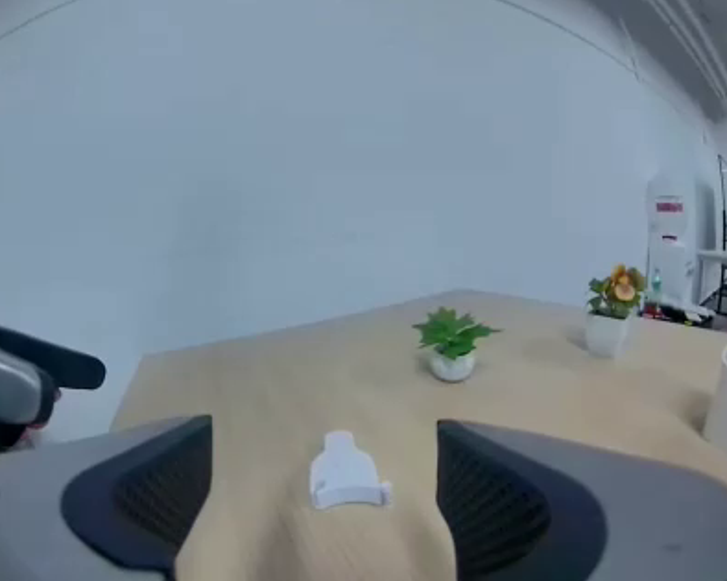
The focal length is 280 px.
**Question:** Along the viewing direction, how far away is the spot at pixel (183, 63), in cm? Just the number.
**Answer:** 66.9

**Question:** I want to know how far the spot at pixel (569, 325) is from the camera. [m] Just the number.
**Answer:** 0.556

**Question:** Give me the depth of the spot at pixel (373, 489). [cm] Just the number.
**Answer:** 19.8

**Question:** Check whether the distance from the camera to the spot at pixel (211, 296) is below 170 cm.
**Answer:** Yes

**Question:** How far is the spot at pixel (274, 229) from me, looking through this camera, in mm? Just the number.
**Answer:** 853

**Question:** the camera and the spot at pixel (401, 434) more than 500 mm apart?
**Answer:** No

